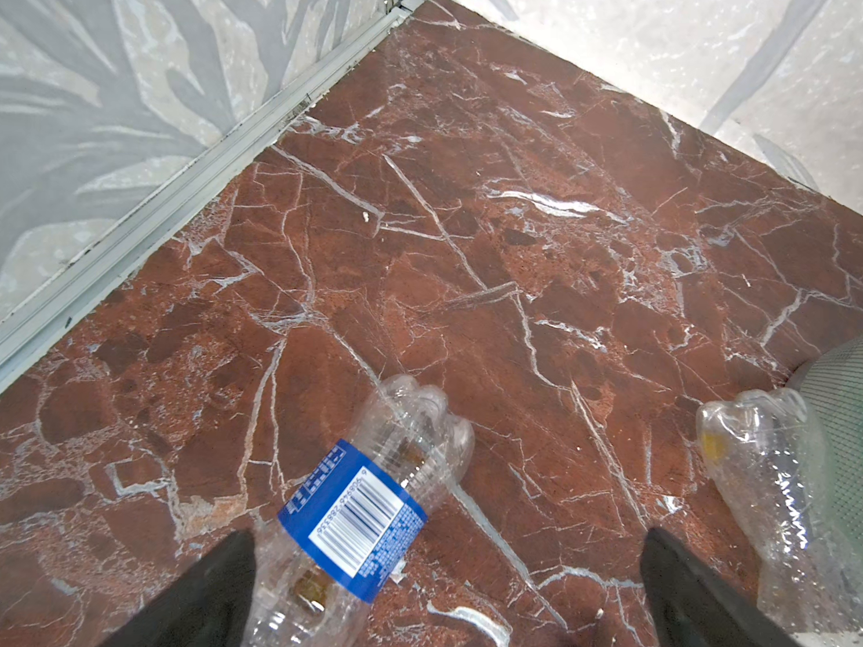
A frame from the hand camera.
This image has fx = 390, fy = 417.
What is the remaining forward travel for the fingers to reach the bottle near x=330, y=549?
roughly 4.4 cm
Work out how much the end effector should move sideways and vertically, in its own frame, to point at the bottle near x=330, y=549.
4.6 cm left; 5.7 cm down
